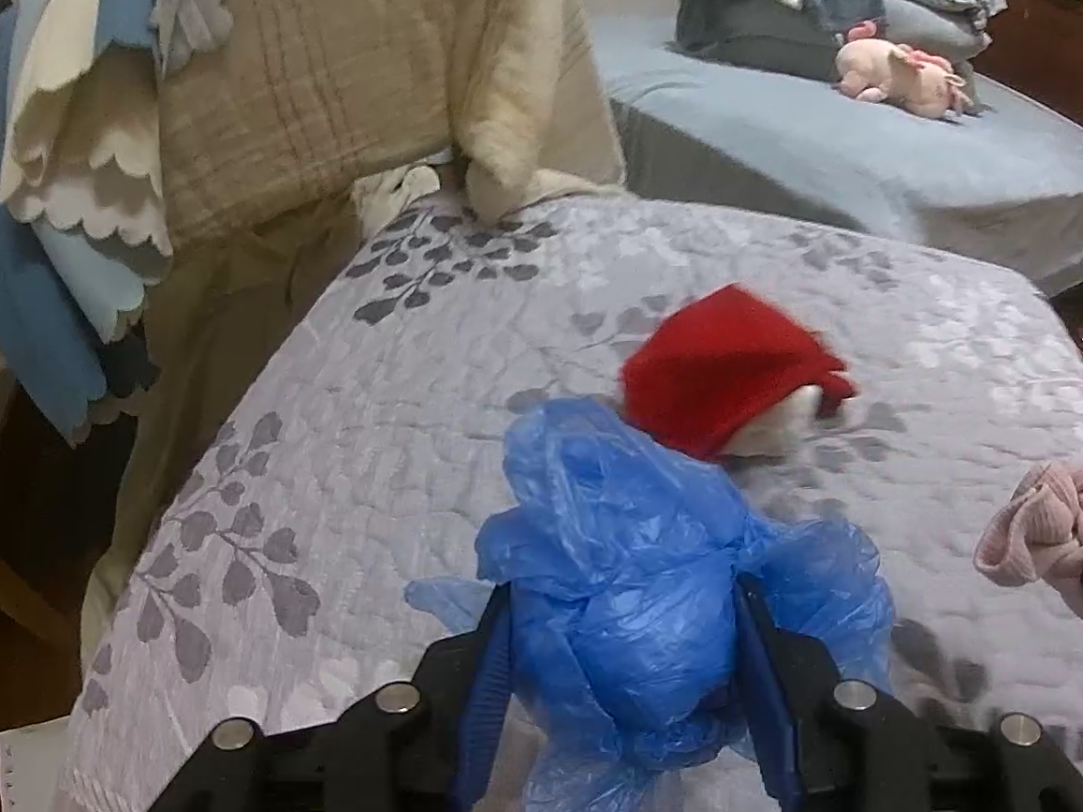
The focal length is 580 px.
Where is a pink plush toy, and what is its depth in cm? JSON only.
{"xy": [876, 69], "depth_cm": 96.2}
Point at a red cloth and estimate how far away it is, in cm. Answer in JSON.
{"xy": [725, 357], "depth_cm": 23.1}
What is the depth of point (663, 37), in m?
1.38
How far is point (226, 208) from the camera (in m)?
0.36
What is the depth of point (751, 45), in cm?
119.9
